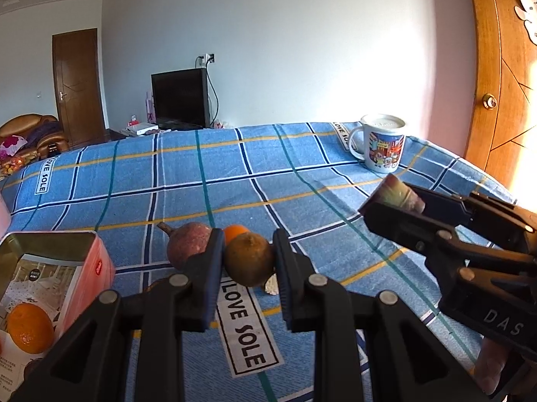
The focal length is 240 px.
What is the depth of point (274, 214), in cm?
29.1
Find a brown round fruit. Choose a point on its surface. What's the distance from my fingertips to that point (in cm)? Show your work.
Where the fingertips would meet: pixel (247, 237), depth ≈ 13.1 cm
Brown round fruit: pixel (249, 254), depth ≈ 10.1 cm
Ahead = object depth - fingertip depth = 10.1 - 13.1 = -3.0 cm
Right of the fingertips ≈ 0.1 cm
Down from the fingertips ≈ 0.0 cm
Total distance = √(ahead² + right² + down²) = √((-3.0)² + 0.1² + 0.0²) = 3.0 cm
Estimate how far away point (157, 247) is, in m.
0.232
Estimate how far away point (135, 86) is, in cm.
256.2
